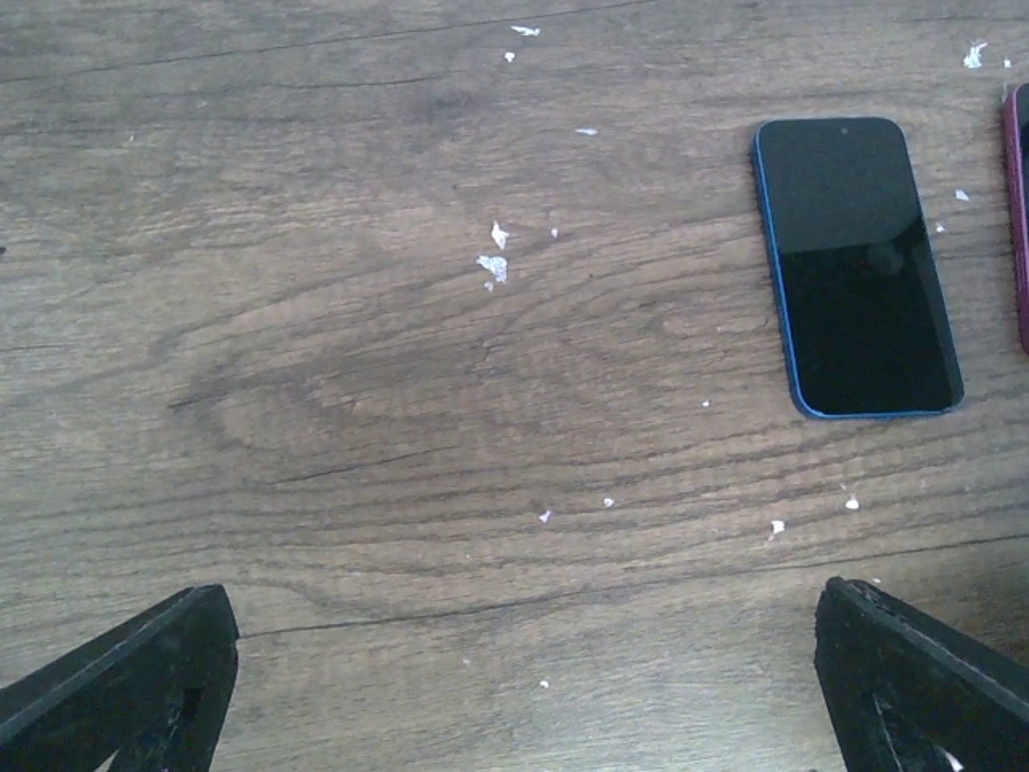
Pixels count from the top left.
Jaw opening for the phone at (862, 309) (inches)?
2.9 inches or so.
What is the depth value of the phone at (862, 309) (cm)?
Close to 27.4 centimetres.
